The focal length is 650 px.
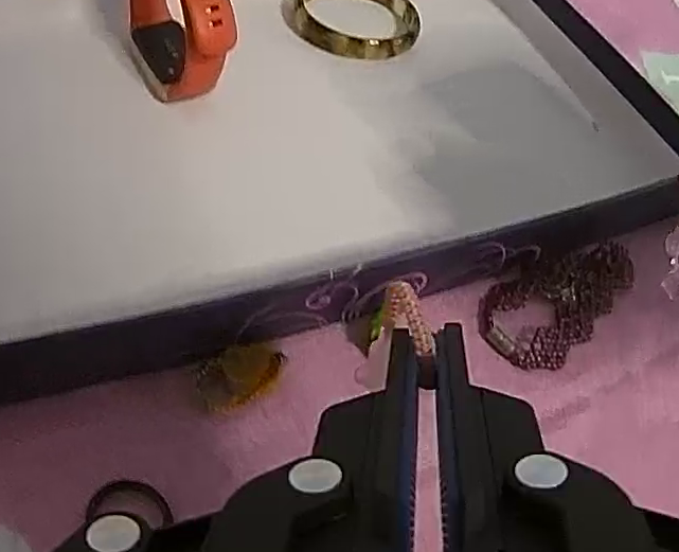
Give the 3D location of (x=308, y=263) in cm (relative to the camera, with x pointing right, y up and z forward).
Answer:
(-1.0, 0.4, 21.0)

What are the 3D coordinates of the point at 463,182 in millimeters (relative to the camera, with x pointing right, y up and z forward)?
(48, 36, 246)

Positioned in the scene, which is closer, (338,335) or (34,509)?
(34,509)

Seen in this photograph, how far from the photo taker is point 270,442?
0.573 ft

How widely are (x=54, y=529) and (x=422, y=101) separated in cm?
21.6

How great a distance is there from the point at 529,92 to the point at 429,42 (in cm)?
5.4

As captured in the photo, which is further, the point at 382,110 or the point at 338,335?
the point at 382,110

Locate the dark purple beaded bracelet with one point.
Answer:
[558,308]

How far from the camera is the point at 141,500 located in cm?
15.7

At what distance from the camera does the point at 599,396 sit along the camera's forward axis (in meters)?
0.199

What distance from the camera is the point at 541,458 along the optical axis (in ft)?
0.272

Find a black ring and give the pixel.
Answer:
[129,499]

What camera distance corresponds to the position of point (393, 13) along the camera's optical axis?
30.7cm

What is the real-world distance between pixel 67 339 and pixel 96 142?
9.8 cm

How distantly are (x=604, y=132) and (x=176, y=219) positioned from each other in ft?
0.656

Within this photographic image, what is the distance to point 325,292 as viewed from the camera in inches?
7.11

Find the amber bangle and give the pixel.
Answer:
[362,17]

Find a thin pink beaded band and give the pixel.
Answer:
(405, 303)

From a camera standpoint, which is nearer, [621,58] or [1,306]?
[1,306]

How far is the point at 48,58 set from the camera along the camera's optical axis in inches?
9.54

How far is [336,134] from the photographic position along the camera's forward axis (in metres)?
0.249

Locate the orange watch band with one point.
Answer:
(182, 22)
